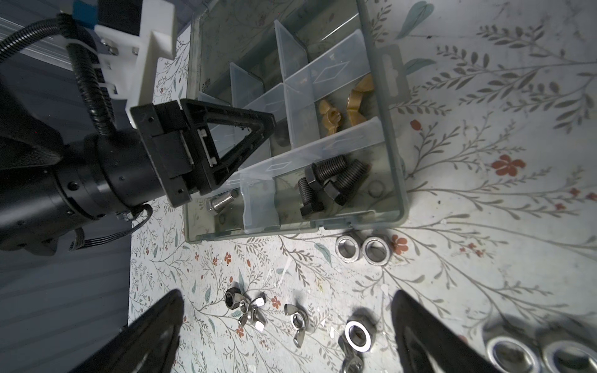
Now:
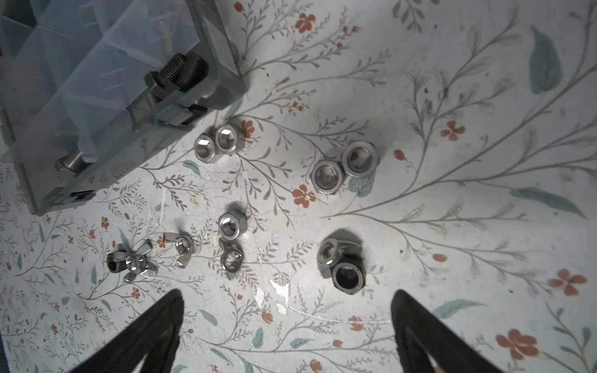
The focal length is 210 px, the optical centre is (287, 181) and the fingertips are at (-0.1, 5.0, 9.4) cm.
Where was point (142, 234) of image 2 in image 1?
[259, 286]
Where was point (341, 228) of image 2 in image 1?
out of view
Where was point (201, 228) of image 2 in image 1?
[320, 312]
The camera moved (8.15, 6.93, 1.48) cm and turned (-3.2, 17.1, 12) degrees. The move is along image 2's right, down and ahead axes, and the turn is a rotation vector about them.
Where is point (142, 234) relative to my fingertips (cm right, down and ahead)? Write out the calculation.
Match in image 1: (259, 286)
Lens distortion: small
With the camera's turn undone = (259, 286) rotated by (3.2, -17.1, -12) degrees = (216, 289)
Disparity in x = 216 − 142 = 74 px
Pixels from centre = 216 − 287 = -71 px
Depth = (focal length × move right − pixels from centre × move ahead) / disparity = (210 × 8.15 − (-71) × 1.48) / 74 = (1711.5 − (-105.08)) / 74 = 1816.58 / 74 = 24.5 cm
Right of the camera ≈ -16.9 cm
Down from the camera ≈ 5.9 cm
Offset = (right, down, depth) − fingertips = (-16.9, 5.9, 24.5) − (-0.1, 5.0, 9.4) = (-16.8, 0.9, 15.1) cm
Between the fingers? no
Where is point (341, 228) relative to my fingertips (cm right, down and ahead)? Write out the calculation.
Match in image 1: out of view, so can't triangulate
Estimated depth ≈ 16.6 cm
Right of the camera ≈ 4.3 cm
Down from the camera ≈ 3.5 cm
Offset = (right, down, depth) − fingertips = (4.3, 3.5, 16.6) − (-0.1, 5.0, 9.4) = (4.4, -1.5, 7.2) cm
Between the fingers? no
